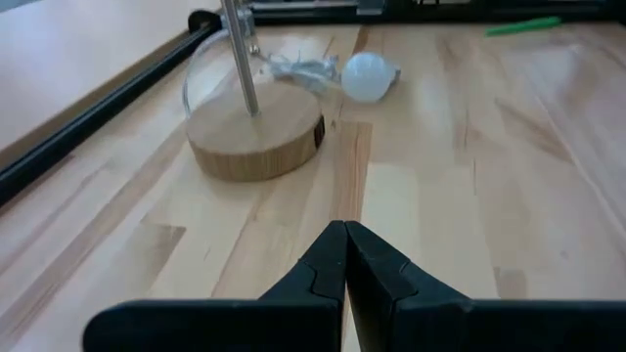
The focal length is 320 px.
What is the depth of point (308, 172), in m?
0.302
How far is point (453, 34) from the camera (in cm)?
54.2
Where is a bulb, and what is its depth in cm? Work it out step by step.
Pixel: (367, 75)
Edge pixels: (351, 98), (380, 57)
Size in pixels = √((380 - 351)² + (98 - 57)²) = 50 px
Real size ≈ 5.8 cm
Depth = focal length × real size / size in pixels = 320 × 5.8 / 50 = 37.1 cm
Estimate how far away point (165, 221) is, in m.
0.269
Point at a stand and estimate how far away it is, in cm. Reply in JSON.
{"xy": [256, 137], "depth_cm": 29.7}
